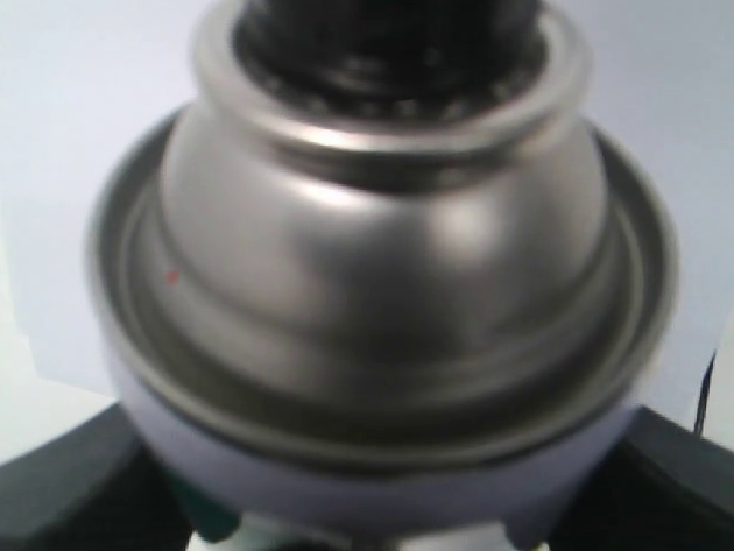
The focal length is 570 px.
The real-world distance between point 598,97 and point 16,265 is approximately 183mm.
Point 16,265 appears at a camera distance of 192mm.
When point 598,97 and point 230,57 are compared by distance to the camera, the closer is point 598,97.
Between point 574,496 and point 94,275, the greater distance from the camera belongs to point 94,275.
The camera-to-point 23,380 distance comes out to 217mm.
